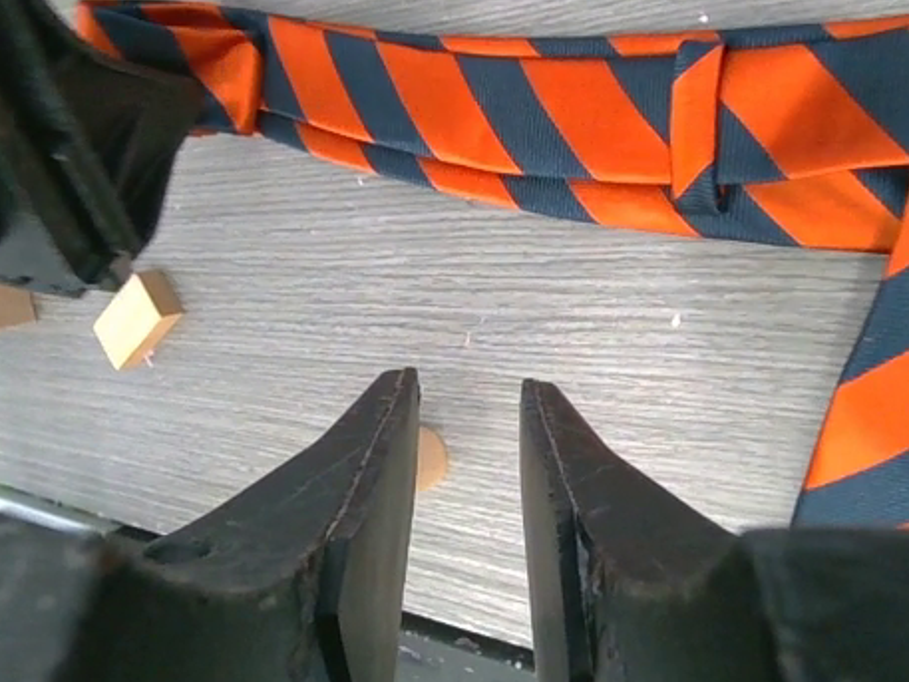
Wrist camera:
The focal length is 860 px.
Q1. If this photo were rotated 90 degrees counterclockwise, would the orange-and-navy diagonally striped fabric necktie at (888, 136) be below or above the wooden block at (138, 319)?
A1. Above

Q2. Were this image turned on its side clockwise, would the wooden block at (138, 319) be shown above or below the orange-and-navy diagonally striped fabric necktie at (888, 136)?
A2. Above

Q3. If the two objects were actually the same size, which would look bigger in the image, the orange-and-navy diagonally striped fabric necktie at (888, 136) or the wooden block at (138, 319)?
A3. The orange-and-navy diagonally striped fabric necktie

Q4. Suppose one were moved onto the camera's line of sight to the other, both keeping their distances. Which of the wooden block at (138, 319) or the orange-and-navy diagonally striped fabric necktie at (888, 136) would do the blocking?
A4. The orange-and-navy diagonally striped fabric necktie

